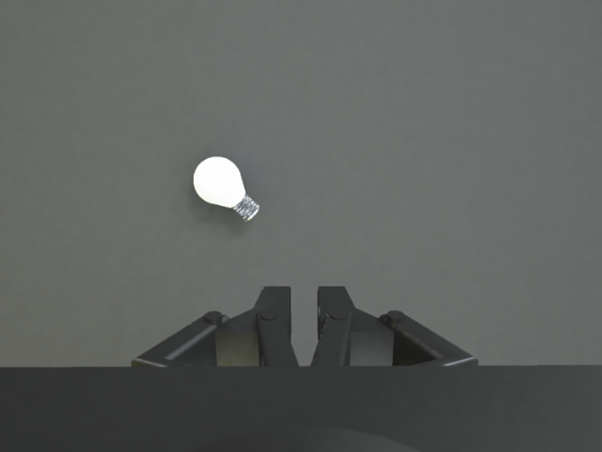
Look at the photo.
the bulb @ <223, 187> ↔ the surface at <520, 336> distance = 25 centimeters
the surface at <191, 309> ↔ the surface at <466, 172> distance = 20 centimeters
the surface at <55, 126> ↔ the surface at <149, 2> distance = 8 centimeters
